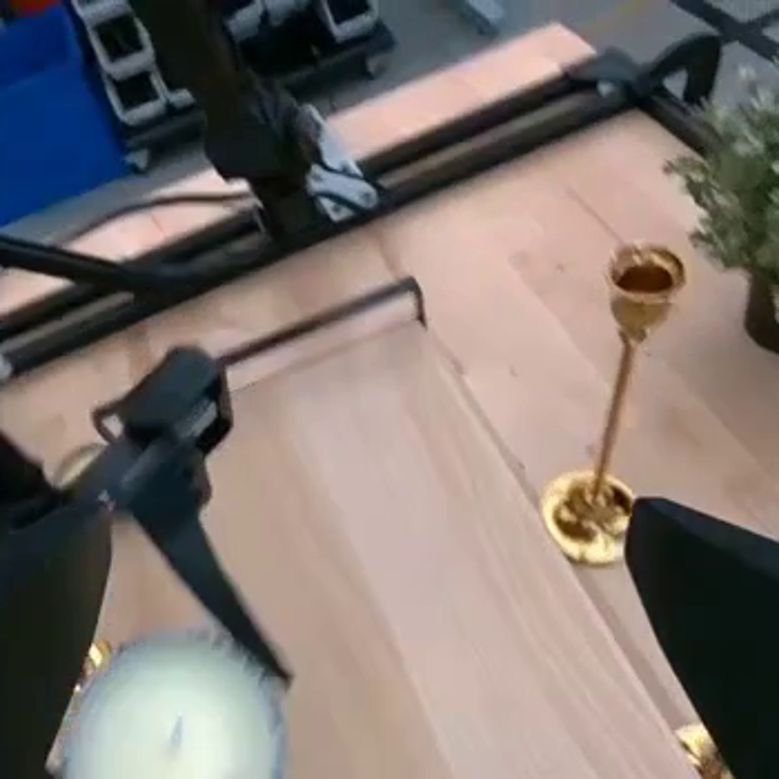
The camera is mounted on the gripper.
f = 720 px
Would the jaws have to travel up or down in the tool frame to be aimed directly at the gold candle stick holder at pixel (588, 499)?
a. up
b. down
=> b. down
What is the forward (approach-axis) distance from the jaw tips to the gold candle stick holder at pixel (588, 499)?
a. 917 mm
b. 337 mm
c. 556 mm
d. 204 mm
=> b. 337 mm
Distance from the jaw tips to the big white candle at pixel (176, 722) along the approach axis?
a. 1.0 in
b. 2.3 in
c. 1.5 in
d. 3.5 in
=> b. 2.3 in
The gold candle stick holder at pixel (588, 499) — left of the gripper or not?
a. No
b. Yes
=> a. No
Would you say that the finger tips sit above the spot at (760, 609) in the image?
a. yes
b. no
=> a. yes
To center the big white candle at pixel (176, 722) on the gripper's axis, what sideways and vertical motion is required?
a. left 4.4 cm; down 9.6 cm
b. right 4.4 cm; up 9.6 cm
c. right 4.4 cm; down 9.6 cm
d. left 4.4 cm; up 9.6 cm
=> a. left 4.4 cm; down 9.6 cm
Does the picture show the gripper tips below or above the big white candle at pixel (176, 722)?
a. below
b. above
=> b. above
